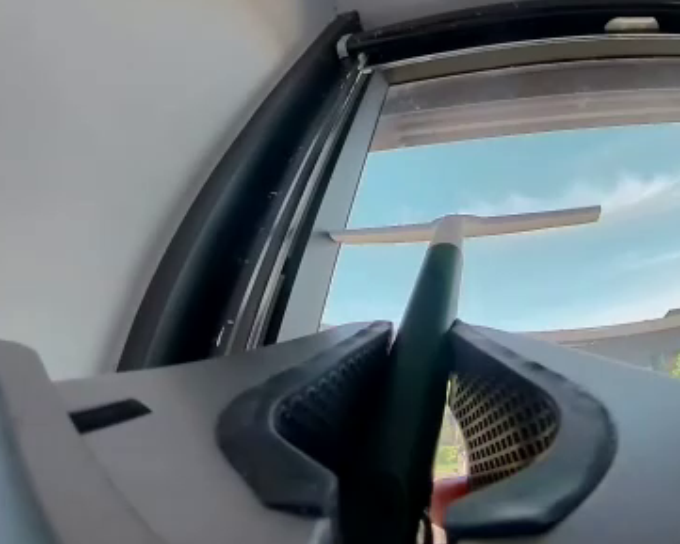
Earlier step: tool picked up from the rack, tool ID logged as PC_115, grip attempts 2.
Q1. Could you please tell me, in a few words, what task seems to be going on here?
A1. Cleaning a window

Q2. Identify the one closer to the camera: pixel <453, 320> or pixel <306, 89>.
A2. pixel <453, 320>

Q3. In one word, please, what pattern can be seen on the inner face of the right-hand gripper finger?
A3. Grid

Q4. So how far away from us is pixel <198, 80> in this picture (meters)? A rough figure will do.
A4. 0.23

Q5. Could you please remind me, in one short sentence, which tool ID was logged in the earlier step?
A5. The tool ID logged was PC_115.

Q6. Which is nearer in depth, the squeegee at <430, 281> or pixel <366, 55>?
A6. squeegee at <430, 281>

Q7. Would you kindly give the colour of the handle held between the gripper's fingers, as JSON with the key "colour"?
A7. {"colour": "dark green"}

